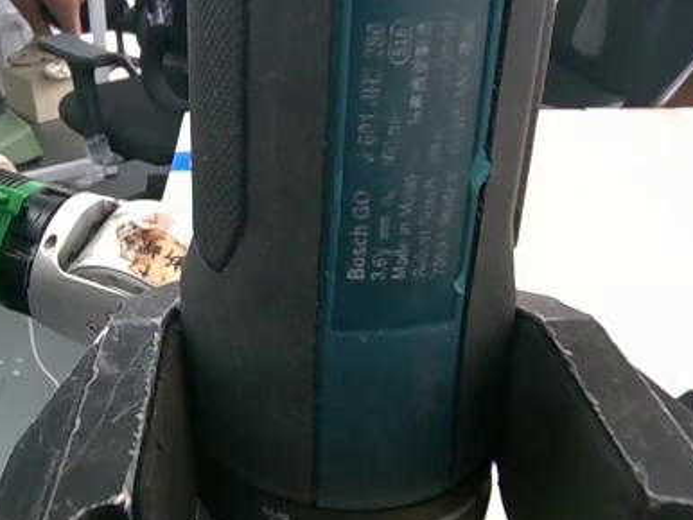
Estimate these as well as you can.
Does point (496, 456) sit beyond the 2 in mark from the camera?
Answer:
Yep.
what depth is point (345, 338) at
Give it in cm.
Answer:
I'd say 6.8 cm.
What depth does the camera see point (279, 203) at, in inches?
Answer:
2.5 in, roughly.
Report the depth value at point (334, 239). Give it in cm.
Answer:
Looks like 6.4 cm.
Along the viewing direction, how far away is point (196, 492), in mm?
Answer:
85 mm or so.
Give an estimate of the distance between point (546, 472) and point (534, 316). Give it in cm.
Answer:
Around 1.6 cm, point to point.
